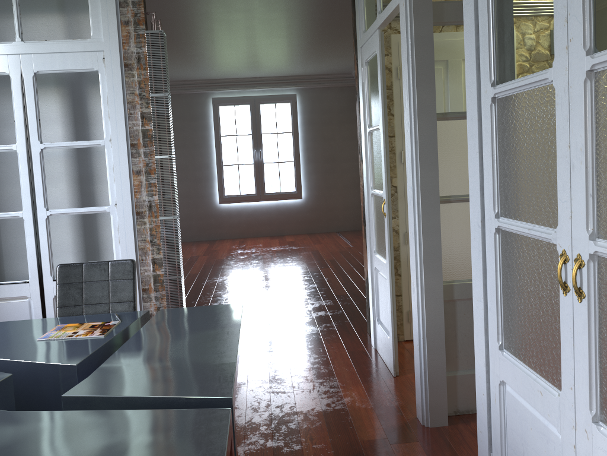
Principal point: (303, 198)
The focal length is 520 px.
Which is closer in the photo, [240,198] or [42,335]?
[42,335]

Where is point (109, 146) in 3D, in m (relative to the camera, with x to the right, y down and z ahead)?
(-1.26, -0.34, 3.41)

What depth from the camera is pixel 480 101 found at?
181 centimetres

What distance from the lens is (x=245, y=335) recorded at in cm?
433

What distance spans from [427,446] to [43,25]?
358 cm

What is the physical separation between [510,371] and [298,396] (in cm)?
173

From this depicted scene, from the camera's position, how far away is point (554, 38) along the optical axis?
1346 millimetres

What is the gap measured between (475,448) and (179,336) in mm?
1494

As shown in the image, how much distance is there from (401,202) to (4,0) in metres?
3.14

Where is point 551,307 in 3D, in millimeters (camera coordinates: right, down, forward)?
(694, 303, 1467)

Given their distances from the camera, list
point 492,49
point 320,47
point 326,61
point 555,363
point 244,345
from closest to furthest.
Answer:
1. point 555,363
2. point 492,49
3. point 244,345
4. point 320,47
5. point 326,61

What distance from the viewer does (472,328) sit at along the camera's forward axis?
9.24 feet

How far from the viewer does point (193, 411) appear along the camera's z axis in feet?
5.31

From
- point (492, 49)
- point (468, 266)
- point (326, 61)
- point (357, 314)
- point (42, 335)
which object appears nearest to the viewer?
point (492, 49)

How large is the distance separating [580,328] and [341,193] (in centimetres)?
889

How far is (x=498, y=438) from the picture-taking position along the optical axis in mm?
1837

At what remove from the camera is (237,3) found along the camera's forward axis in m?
5.23

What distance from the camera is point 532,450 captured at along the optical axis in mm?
1624

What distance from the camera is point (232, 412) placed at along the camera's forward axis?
171 centimetres

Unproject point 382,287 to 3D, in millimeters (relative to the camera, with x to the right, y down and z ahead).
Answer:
(536, 603, 3584)

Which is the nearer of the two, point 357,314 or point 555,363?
point 555,363

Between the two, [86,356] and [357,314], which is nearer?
[86,356]

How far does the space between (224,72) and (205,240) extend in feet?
10.3
